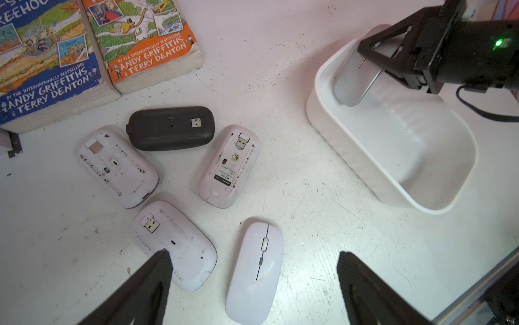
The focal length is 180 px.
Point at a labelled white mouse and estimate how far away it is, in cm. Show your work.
Location: (161, 228)
Endpoints: (141, 210), (207, 277)
Size in the image = √((207 - 141)² + (277 - 210)²) = 94 px
Physical size ≈ 11.1 cm
Distance = focal length · physical size / size in the image = 180 · 11.1 / 94 = 21.3 cm
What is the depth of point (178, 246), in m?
0.216
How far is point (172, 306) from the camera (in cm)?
22.2
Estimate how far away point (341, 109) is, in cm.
32.0
